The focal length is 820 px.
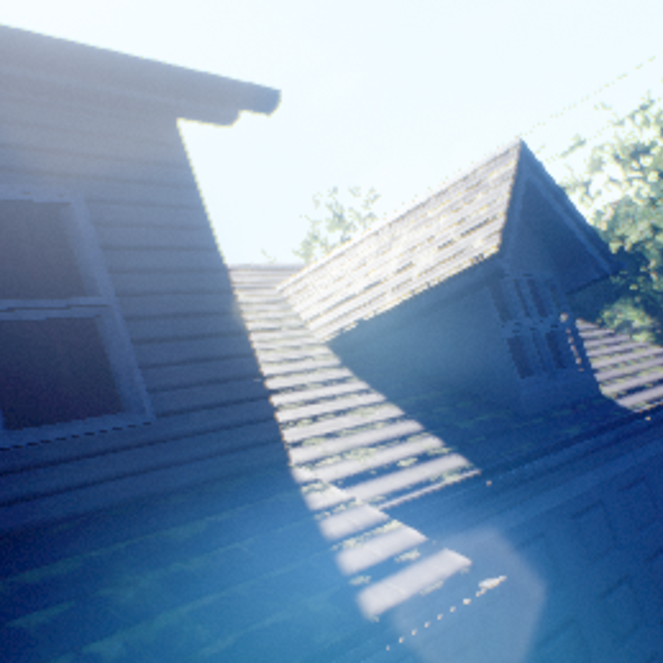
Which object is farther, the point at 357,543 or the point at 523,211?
the point at 523,211

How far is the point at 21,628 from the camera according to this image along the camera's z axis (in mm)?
3631

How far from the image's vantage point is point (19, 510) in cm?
442

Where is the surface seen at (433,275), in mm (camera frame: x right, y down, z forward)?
(1165, -587, 9290)

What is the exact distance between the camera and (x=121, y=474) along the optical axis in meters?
4.94

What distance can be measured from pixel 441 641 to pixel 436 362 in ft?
13.1

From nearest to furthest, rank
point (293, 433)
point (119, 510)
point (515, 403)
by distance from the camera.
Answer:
point (119, 510), point (293, 433), point (515, 403)

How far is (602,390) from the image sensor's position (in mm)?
10771

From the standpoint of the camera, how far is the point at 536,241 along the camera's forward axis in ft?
35.6

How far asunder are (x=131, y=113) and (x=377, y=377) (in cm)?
425

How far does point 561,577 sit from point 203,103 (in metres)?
5.58

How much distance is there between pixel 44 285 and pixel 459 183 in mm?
6201

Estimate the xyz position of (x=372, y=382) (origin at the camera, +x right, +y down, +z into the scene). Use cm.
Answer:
(47, 61, 912)

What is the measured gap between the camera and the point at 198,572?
4.34 meters

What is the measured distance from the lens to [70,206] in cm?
546

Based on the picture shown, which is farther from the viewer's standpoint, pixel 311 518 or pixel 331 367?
pixel 331 367

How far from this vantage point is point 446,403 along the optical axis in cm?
891

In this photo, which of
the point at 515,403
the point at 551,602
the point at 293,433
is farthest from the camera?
the point at 515,403

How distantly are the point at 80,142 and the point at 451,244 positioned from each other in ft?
15.8

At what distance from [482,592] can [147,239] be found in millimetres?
3271

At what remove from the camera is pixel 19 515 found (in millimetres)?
4412

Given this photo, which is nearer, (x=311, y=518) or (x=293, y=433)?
(x=311, y=518)

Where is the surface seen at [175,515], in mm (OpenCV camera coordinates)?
(-937, 1131, 4892)
